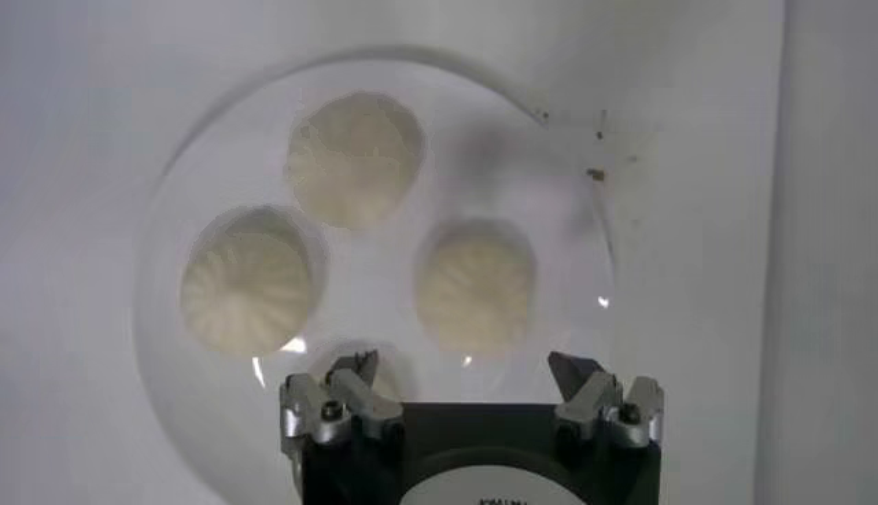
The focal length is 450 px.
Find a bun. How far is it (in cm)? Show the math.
Pixel: (354, 158)
Edge pixels: (297, 199), (415, 121)
Apparent span = √((415 - 297)² + (199 - 121)²) = 141 px
Actual span ≈ 9.4 cm
Depth = focal length × actual span / apparent span = 450 × 9.4 / 141 = 30.0 cm
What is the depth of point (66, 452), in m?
0.291
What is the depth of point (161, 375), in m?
0.286
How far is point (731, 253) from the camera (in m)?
0.349
